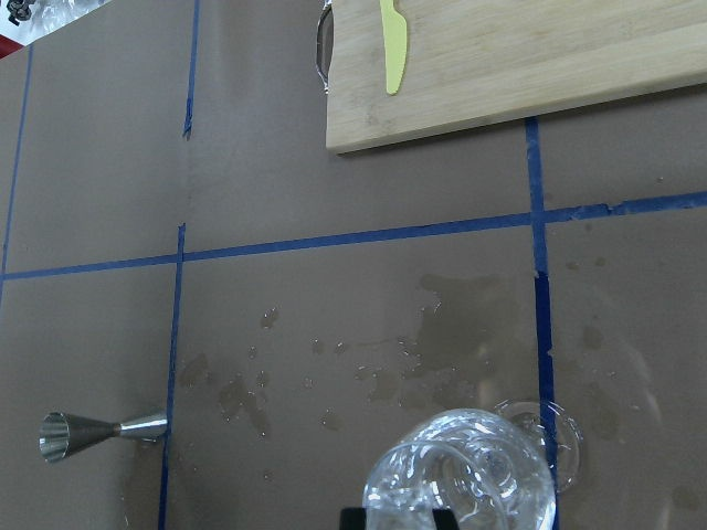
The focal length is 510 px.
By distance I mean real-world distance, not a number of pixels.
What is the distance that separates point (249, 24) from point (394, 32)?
218mm

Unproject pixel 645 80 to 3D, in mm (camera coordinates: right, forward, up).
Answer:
(204, 357, 129)

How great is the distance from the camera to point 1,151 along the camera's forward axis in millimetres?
861

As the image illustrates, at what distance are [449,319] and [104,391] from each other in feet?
1.491

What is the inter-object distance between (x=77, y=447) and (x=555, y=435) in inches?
16.77

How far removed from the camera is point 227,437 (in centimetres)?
52.0

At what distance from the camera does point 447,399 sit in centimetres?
40.9

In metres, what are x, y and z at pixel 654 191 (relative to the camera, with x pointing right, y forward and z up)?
(0.211, 0.358, 0.051)

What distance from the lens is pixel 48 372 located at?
2.292 ft

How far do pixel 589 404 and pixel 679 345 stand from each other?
71 millimetres

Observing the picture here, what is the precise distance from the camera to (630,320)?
354 millimetres

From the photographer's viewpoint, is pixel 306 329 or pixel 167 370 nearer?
pixel 306 329

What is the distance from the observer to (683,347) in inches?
13.24

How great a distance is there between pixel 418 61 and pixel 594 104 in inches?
6.04

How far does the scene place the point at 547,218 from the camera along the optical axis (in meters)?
0.393

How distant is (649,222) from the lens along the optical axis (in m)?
0.358

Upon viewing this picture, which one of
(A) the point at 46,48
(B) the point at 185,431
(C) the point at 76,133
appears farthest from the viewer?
(A) the point at 46,48

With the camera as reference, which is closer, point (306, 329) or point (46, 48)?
point (306, 329)

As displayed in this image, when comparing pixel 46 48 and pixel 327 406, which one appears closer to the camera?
pixel 327 406

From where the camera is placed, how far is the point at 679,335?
1.111 ft

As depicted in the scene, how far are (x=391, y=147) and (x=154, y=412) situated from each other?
0.396 m

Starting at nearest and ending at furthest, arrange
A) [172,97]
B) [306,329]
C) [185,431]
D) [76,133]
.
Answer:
[306,329]
[185,431]
[172,97]
[76,133]

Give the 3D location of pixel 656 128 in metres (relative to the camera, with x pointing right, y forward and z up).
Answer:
(0.215, 0.363, 0.096)
